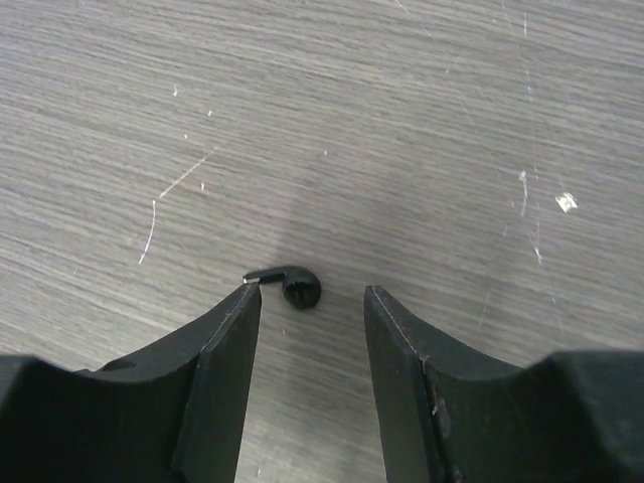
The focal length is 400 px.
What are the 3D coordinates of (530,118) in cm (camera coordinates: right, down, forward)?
(8.8, -5.2, 16.1)

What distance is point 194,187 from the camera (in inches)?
6.86

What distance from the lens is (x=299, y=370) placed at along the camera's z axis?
15.8 cm

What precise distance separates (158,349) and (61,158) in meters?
0.14

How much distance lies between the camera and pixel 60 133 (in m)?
0.19

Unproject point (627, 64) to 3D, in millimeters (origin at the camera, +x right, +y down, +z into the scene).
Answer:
(126, -74, 159)

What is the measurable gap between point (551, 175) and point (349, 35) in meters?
0.10

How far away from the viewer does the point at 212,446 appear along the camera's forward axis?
8.8 cm

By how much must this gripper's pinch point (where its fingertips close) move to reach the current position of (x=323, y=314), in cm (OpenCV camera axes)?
(0.5, 1.0, 1.1)

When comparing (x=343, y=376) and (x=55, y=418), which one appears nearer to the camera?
(x=55, y=418)

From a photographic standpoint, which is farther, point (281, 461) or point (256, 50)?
point (256, 50)

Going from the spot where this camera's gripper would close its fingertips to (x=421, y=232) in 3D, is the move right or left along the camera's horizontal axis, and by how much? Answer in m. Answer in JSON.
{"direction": "right", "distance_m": 0.044}

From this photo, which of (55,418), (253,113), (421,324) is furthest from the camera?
(253,113)

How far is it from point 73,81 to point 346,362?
0.602ft

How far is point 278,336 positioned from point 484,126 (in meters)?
0.12

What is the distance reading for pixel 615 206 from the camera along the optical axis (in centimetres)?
15.2

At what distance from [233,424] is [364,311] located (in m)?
0.07

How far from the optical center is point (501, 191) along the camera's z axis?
15.8 cm

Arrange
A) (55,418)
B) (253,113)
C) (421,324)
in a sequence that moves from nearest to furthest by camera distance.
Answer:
(55,418)
(421,324)
(253,113)

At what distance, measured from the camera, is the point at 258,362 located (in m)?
0.16

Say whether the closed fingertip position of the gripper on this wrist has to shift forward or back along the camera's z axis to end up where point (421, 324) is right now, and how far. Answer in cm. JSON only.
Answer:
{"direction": "back", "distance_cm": 4.8}

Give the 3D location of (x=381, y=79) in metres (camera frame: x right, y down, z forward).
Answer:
(0.028, -0.072, 0.171)

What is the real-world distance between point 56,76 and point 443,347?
0.702 feet

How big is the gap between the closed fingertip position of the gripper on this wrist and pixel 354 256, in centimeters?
2.6

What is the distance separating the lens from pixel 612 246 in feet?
0.49

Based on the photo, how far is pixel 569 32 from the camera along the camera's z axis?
0.537 feet

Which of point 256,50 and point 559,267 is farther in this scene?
point 256,50
